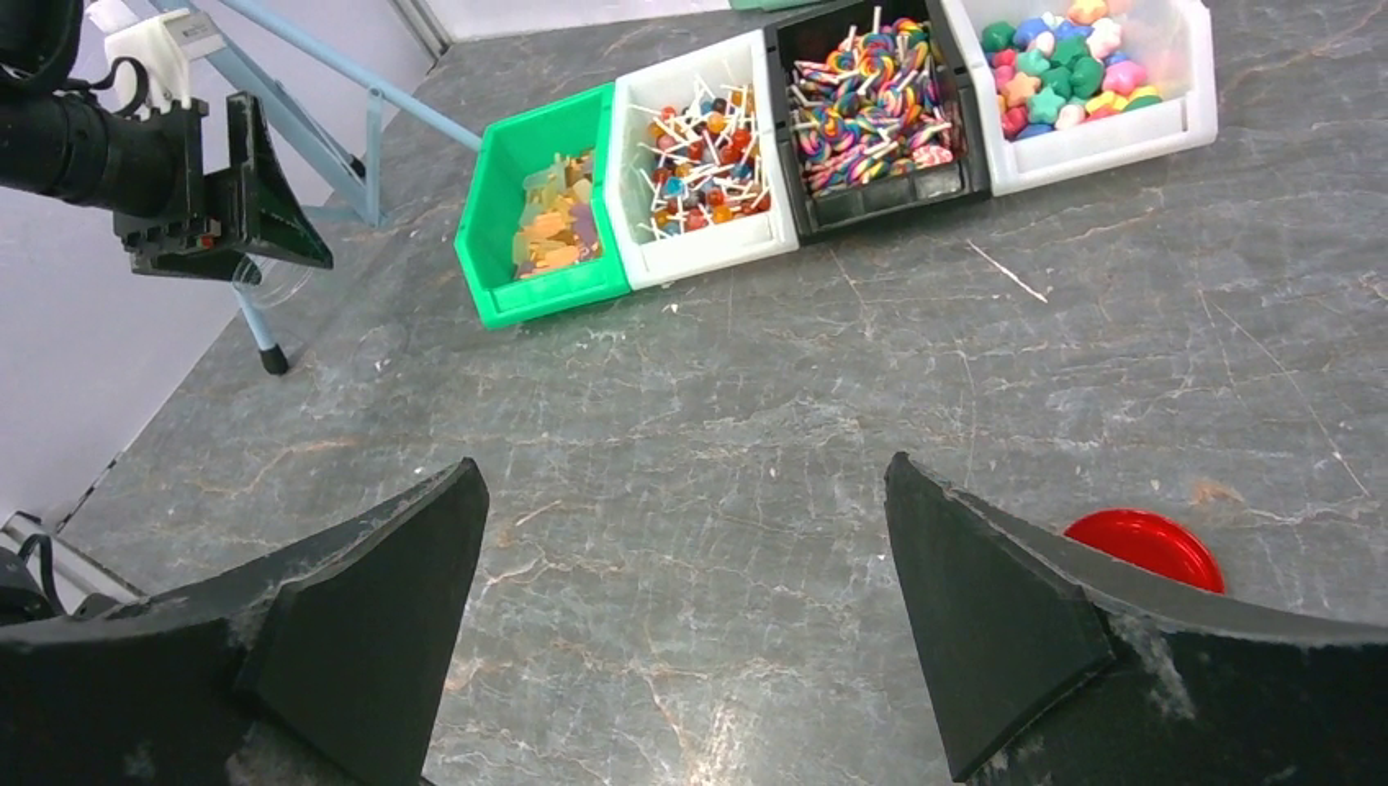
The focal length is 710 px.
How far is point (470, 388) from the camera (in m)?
0.543
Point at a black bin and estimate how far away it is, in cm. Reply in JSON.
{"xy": [802, 40], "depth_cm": 52.2}
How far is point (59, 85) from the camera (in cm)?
38.1
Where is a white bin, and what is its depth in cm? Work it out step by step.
Pixel: (739, 241)
Endpoints: (608, 183), (775, 140)
Span in pixels = sqrt((775 - 608)^2 + (183 - 140)^2) = 172 px
Physical span ≈ 11.7 cm
Depth = focal length * physical span / span in pixels = 710 * 11.7 / 172 = 48.3 cm
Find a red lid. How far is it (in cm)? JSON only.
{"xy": [1135, 536], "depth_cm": 31.7}
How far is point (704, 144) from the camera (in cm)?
54.1
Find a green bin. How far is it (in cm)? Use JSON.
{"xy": [562, 130], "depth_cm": 58.4}
